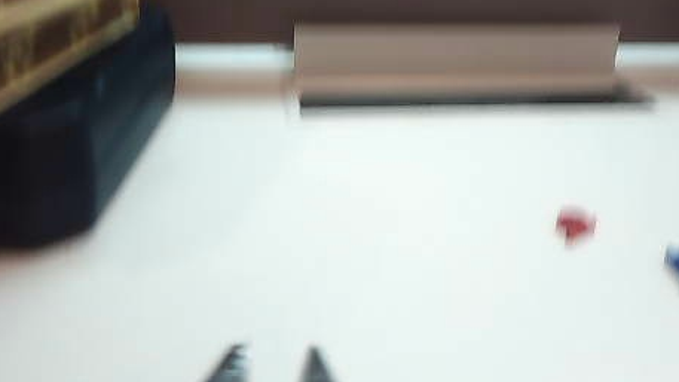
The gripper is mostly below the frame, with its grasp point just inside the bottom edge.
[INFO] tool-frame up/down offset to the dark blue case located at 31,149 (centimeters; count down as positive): 14.0
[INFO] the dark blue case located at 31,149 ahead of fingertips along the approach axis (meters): 0.274
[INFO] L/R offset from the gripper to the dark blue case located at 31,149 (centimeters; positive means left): 17.7
